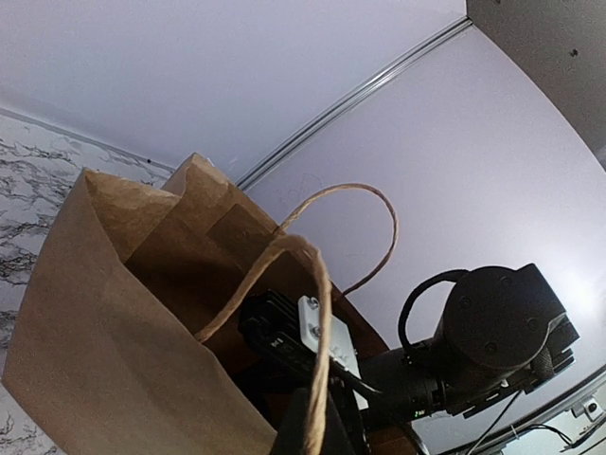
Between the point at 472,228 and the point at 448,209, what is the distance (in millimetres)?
79

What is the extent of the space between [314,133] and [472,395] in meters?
0.872

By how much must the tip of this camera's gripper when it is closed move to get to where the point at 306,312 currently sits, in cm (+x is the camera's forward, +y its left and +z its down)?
(7.8, 0.2, -1.0)

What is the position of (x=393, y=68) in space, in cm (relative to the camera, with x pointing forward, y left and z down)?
(84.8, -25.2, -49.2)

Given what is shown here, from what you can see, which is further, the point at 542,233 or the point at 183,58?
the point at 542,233

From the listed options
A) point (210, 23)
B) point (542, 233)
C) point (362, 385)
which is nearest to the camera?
point (362, 385)

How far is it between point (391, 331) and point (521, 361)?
69.2 cm

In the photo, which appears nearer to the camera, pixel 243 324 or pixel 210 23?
pixel 243 324

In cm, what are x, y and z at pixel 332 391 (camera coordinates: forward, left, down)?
(18.2, -1.5, 9.7)

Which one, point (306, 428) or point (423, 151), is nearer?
point (306, 428)

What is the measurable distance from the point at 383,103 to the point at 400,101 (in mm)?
48

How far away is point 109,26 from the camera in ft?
1.284

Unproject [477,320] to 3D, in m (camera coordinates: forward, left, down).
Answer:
(0.137, -0.082, 0.042)

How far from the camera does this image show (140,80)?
52.2cm

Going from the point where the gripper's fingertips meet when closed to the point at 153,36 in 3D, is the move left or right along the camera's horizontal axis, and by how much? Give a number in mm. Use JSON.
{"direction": "left", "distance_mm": 283}

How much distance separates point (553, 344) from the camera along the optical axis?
6.96 inches

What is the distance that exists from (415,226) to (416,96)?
1.247 feet

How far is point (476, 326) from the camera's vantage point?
0.445 ft

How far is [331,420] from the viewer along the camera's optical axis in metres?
0.072

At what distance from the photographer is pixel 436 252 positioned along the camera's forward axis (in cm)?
75.6

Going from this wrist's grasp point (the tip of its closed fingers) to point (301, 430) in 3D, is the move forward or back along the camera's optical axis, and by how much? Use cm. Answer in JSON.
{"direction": "back", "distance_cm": 2.5}

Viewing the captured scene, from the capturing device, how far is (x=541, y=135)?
2.184 feet

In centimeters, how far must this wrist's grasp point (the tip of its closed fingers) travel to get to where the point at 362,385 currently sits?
9.7

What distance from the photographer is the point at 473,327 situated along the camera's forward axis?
13.6cm

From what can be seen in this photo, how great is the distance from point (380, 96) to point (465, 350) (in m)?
0.890

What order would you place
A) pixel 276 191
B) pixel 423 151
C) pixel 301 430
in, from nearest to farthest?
pixel 301 430 → pixel 423 151 → pixel 276 191

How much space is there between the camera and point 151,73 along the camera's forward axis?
0.526 m
